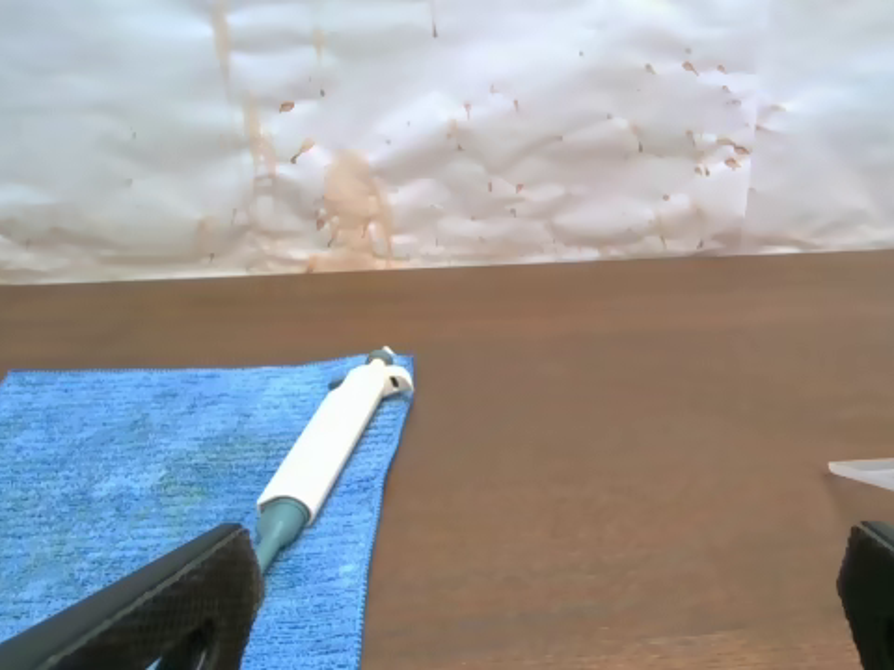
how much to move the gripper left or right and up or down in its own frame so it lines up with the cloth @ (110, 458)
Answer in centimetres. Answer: left: 27.2 centimeters, down: 15.4 centimeters
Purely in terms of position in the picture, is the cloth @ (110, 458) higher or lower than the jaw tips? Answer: higher
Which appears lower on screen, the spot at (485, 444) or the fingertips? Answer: the fingertips
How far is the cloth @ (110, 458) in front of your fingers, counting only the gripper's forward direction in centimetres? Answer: 20.4 centimeters
